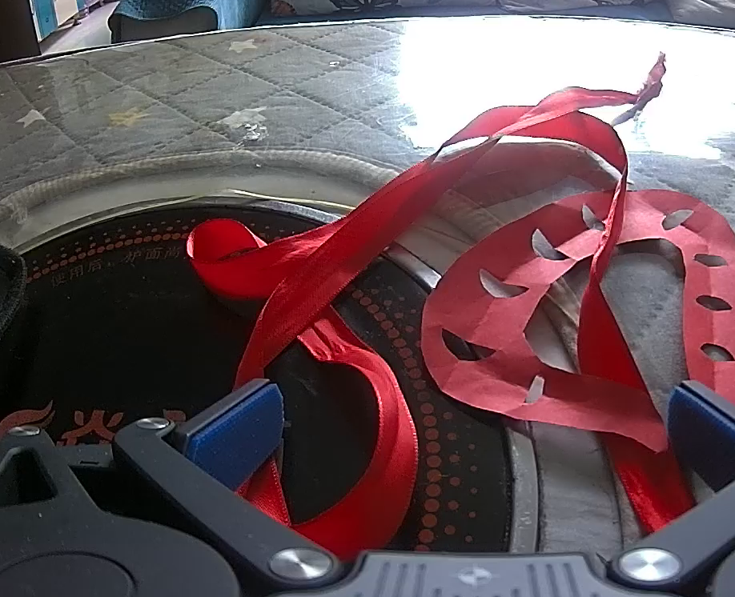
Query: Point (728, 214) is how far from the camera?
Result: Estimated at 17.0 centimetres.
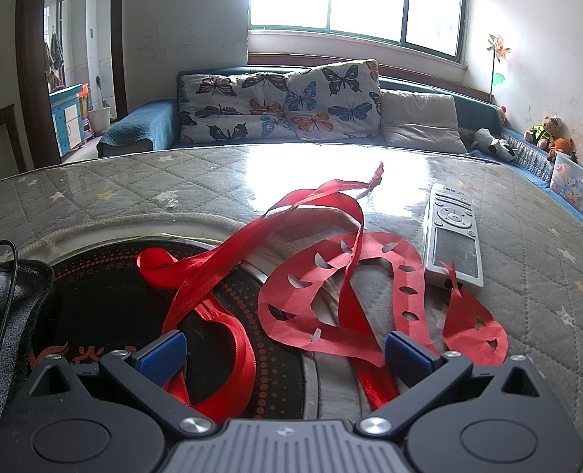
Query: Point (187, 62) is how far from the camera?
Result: Estimated at 102.0 centimetres.
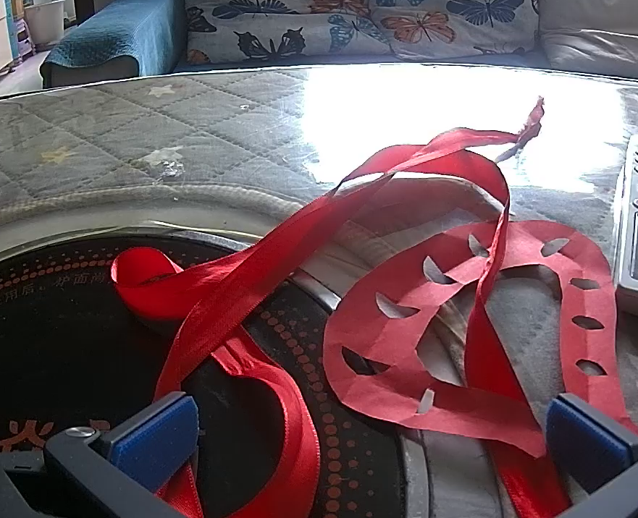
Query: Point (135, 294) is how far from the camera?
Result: Estimated at 18.4 centimetres.
